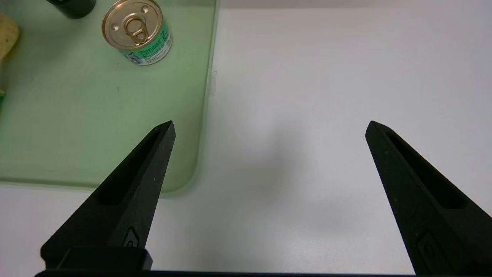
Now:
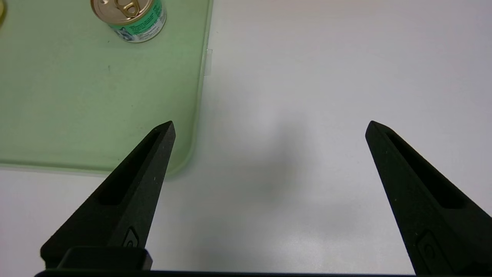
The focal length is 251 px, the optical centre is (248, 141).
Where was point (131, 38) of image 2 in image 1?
[139, 61]
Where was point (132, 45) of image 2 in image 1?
[140, 67]
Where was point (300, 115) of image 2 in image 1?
[301, 134]
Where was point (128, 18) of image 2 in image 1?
[137, 44]
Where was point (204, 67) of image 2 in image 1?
[209, 88]
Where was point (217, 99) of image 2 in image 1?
[221, 119]
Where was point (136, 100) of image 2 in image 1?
[144, 120]
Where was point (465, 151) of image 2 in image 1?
[461, 167]
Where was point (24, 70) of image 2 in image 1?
[38, 93]
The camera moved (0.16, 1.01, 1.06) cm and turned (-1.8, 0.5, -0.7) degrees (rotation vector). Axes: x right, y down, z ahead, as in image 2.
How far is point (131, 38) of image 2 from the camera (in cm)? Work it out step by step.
Match in image 1: (139, 61)
Lens distortion: small
Corrected for the turn = (139, 61) rotated by (1.8, -0.5, 0.7) degrees = (136, 51)
Parallax in y = 51 - 38 = 13 px
Pixels from centre = 51 - 141 = -90 px
Depth = (focal length * move down - pixels from centre * move ahead) / parallax = (251 * 1.01 - (-90) * 1.06) / 13 = (253.51 - (-95.4)) / 13 = 348.91 / 13 = 26.8 cm
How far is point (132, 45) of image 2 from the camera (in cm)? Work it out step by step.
Match in image 1: (140, 67)
Lens distortion: small
Corrected for the turn = (140, 67) rotated by (1.8, -0.5, 0.7) degrees = (137, 57)
Parallax in y = 57 - 45 = 12 px
Pixels from centre = 57 - 141 = -84 px
Depth = (focal length * move down - pixels from centre * move ahead) / parallax = (251 * 1.01 - (-84) * 1.06) / 12 = (253.51 - (-89.04)) / 12 = 342.55 / 12 = 28.5 cm
